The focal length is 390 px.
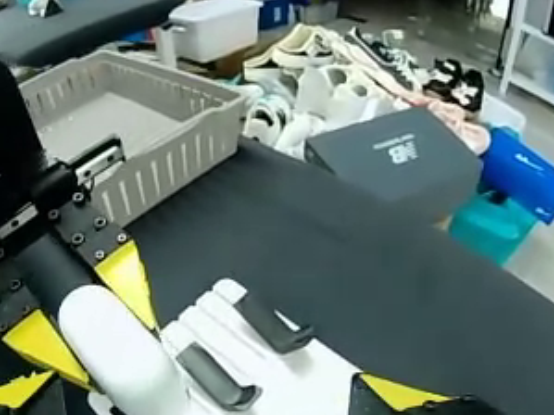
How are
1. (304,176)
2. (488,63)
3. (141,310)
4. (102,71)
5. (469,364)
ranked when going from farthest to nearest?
(488,63), (102,71), (304,176), (469,364), (141,310)

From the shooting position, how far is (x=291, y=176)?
0.458m

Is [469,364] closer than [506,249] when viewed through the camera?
Yes

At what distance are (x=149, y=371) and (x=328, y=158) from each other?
617mm

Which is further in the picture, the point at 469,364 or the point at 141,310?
the point at 469,364

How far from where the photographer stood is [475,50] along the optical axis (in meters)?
3.106

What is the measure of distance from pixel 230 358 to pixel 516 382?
0.251 meters

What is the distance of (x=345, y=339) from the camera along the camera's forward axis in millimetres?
304

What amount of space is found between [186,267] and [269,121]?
576 millimetres

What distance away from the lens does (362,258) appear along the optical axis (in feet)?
1.211

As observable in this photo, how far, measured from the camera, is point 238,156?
48.5 centimetres

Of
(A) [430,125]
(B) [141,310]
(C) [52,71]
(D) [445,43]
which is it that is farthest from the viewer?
(D) [445,43]

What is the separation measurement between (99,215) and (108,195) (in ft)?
0.695

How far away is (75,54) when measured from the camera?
1.064 m

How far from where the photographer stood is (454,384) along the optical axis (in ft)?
0.896

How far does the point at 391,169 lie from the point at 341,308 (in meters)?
0.416

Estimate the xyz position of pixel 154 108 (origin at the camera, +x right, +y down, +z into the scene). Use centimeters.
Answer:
(-18.4, -15.6, 56.9)

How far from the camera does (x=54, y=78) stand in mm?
538

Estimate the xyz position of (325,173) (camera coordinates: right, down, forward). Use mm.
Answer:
(58, -41, 466)

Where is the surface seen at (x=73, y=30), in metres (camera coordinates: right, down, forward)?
(-0.617, -0.581, 1.027)

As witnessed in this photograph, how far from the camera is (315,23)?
131.79 inches

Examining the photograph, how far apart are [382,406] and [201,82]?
0.460m

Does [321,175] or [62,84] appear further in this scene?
[62,84]
